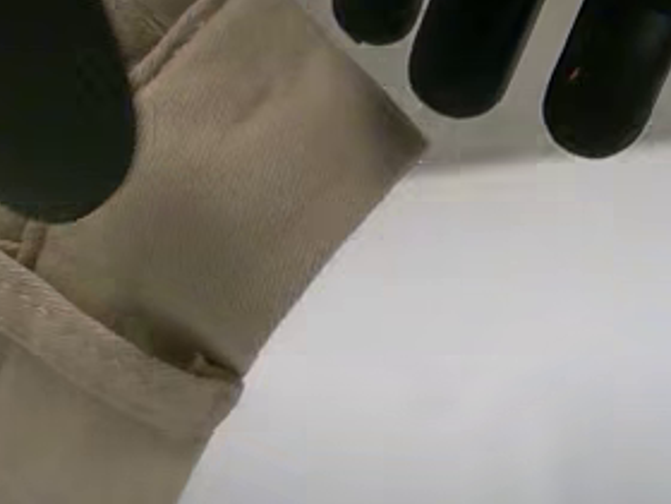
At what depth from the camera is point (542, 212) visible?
57.4 centimetres

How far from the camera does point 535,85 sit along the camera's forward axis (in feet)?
2.208

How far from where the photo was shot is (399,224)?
1.977 ft

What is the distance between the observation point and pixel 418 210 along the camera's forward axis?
62.4 cm
